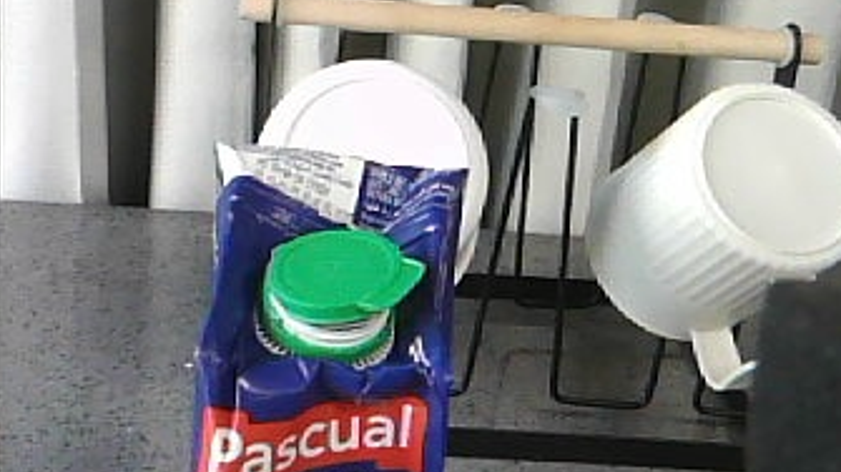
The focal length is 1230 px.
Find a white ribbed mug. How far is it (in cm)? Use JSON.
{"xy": [741, 199], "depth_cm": 45.3}
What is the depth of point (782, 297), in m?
0.102
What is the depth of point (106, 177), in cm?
69.4
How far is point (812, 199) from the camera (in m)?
0.460
